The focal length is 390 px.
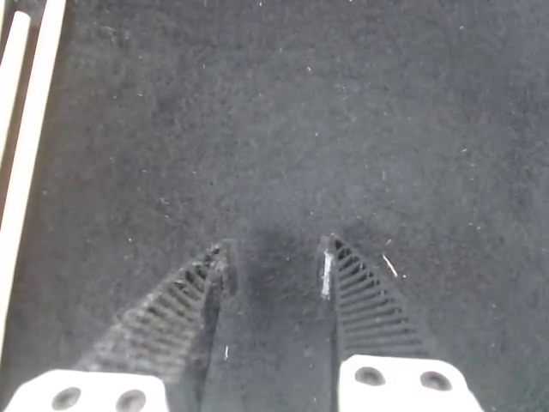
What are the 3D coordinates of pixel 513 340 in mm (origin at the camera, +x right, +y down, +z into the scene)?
(83, 48, 140)

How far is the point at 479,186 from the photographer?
0.14m

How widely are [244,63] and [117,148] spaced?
2.13 inches

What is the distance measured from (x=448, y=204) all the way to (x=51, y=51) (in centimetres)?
15.1

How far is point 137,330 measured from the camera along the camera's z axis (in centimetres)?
9.6

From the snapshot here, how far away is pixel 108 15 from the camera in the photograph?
138 mm

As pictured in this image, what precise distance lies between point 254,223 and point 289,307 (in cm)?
3.2

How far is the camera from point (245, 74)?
13.9 cm

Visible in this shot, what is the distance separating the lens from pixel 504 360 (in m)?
0.14

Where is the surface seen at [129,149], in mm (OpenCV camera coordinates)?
(-54, -20, 136)

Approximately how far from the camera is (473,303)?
0.14 meters

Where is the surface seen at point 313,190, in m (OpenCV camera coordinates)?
(0.011, -0.006, 0.139)

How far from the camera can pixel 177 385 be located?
0.274ft

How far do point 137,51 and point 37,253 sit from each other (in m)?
0.08

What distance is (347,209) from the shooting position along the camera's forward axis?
13.9 centimetres

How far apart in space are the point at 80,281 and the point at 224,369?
58 millimetres

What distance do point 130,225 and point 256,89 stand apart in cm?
6.5

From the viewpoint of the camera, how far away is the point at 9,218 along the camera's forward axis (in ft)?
0.44
